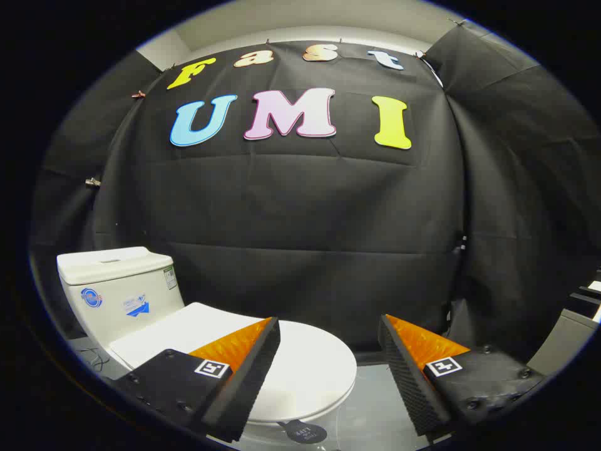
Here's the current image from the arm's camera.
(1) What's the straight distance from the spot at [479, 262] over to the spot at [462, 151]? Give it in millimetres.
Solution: I get 575 millimetres.
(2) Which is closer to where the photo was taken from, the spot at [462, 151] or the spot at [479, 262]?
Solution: It looks like the spot at [479, 262] is nearer.
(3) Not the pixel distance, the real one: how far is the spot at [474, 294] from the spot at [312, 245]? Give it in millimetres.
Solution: 698 millimetres or so.
